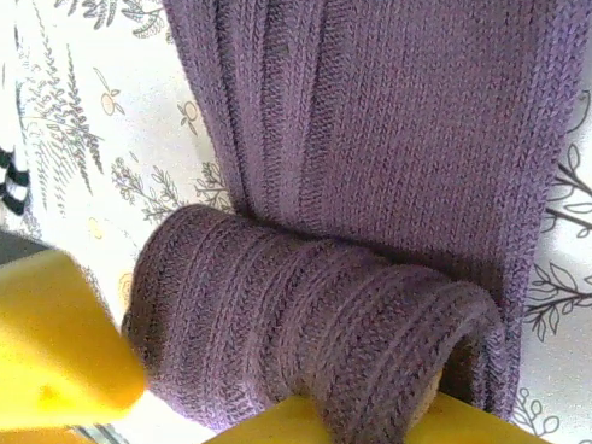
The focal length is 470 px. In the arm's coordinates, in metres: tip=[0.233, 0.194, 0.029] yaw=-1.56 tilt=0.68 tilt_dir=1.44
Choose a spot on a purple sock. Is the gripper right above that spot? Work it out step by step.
Purple sock: at (380, 122)
Spot straight below the gripper: (423, 356)
Error right in the image ≈ -0.004 m
Error up in the image ≈ 0.054 m
Image right, in the arm's axes = (cos(yaw), sin(yaw)) = (cos(-1.56), sin(-1.56)) = (0.011, -1.000)
Image up, in the arm's axes = (-sin(yaw), cos(yaw)) = (1.000, 0.011)
Move = error right · image right + error up · image up = -0.004 · (0.011, -1.000) + 0.054 · (1.000, 0.011) = (0.054, 0.005) m
New position = tip + move = (0.233, 0.194) + (0.054, 0.005) = (0.287, 0.199) m
Length of the move = √(0.054² + 0.005²) = 0.054 m
Lined up (within 0.02 m)? 0.054 ≥ 0.02, so no
